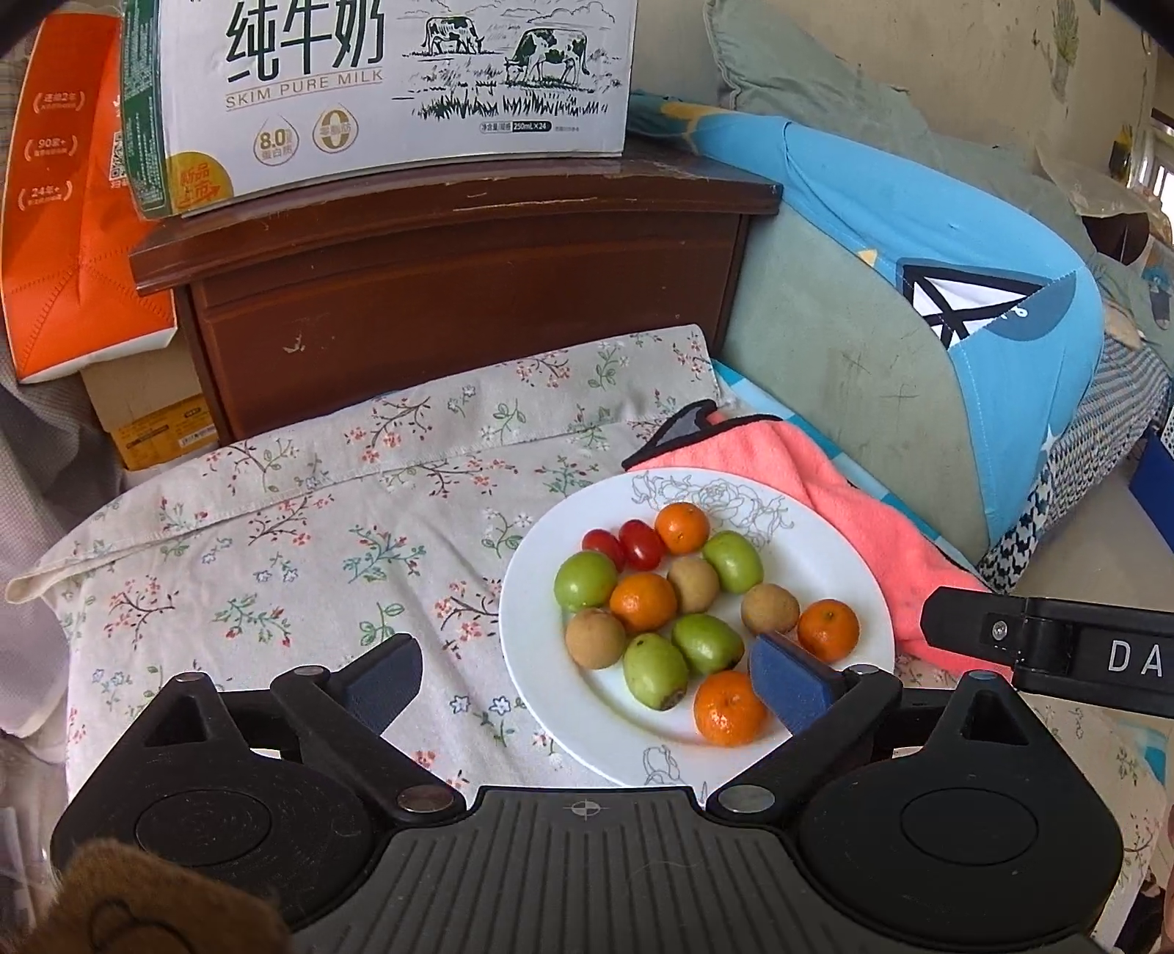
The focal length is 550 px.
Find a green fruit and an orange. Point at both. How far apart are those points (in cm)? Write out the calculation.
Green fruit: at (654, 664), depth ~ 22.5 cm
Orange: at (727, 710), depth ~ 20.7 cm
Difference in the image plane ~ 3.3 cm
Depth difference = 22.5 - 20.7 = 1.8 cm
Total distance = sqrt(difference in the image plane**2 + depth difference**2) = sqrt(3.3**2 + 1.8**2) = 3.8 cm
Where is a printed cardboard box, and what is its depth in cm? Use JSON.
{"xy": [242, 97], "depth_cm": 21.8}
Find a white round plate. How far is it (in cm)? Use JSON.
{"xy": [593, 717], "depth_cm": 22.4}
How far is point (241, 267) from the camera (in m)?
0.25
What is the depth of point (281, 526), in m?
0.30
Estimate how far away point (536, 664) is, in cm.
24.0
